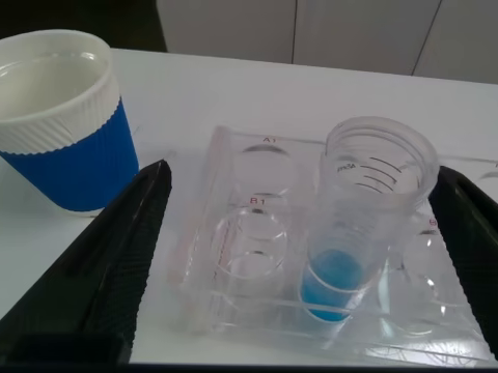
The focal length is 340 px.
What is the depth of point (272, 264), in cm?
18.9
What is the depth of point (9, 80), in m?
0.170
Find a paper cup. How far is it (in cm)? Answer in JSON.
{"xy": [45, 114], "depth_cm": 14.7}
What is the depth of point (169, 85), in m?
0.301
